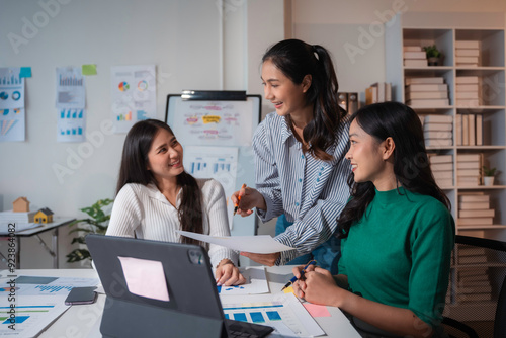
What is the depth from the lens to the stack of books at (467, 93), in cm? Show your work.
Opposite edges: (467, 76), (467, 107)
Real size parallel to the image plane ~ 23.8 cm
Size in the image = 107 - 76 = 31 px
Focal length ~ 400 px
Distance = focal length * real size / size in the image = 400 * 23.8 / 31 = 307.1 cm
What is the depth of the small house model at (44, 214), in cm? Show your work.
Opposite edges: (34, 215), (53, 215)
Real size parallel to the image plane ~ 13.3 cm
Size in the image = 53 - 34 = 19 px
Distance = focal length * real size / size in the image = 400 * 13.3 / 19 = 280.0 cm
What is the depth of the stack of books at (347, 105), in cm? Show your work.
Opposite edges: (350, 92), (350, 115)
Real size parallel to the image plane ~ 18.2 cm
Size in the image = 115 - 92 = 23 px
Distance = focal length * real size / size in the image = 400 * 18.2 / 23 = 316.5 cm
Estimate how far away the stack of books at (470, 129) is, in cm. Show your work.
Opposite edges: (469, 114), (469, 145)
Real size parallel to the image plane ~ 24.5 cm
Size in the image = 145 - 114 = 31 px
Distance = focal length * real size / size in the image = 400 * 24.5 / 31 = 316.1 cm
